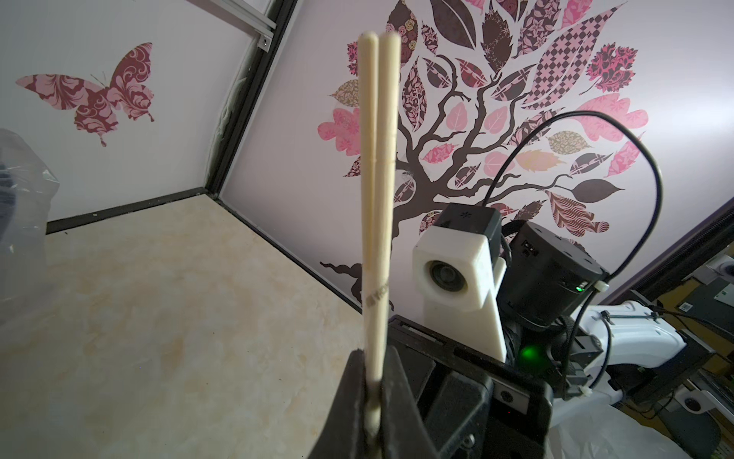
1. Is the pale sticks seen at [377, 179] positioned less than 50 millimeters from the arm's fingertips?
no
